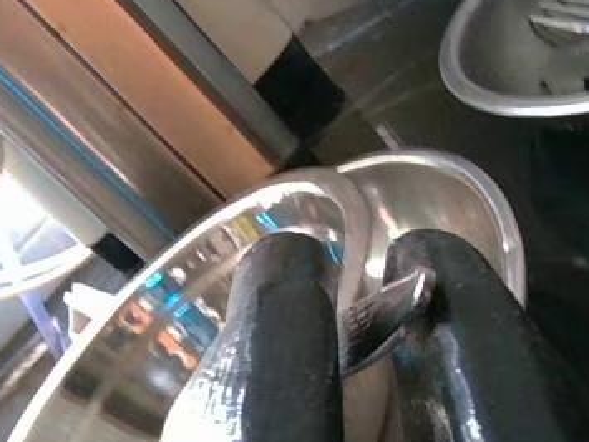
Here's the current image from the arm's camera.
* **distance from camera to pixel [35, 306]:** 48 centimetres
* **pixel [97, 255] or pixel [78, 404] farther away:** Pixel [97, 255]
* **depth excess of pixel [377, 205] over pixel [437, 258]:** 10 centimetres
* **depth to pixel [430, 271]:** 8 centimetres
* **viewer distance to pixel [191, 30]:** 33 centimetres
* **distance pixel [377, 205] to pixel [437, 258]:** 10 centimetres
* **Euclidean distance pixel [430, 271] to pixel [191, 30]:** 27 centimetres
